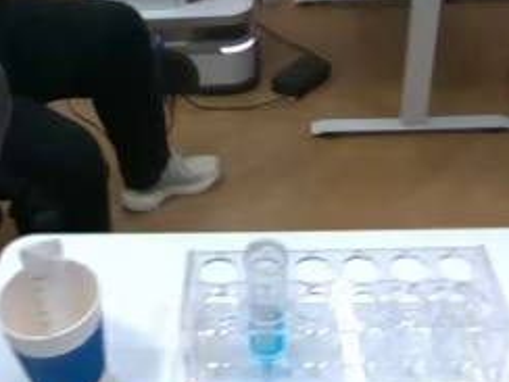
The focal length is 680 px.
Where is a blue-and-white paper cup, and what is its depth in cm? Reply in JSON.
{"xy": [49, 307], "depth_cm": 49.8}
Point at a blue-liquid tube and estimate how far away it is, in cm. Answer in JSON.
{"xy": [265, 253], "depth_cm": 47.2}
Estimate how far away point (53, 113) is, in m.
1.133
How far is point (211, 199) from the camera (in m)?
1.802
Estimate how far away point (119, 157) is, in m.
1.705
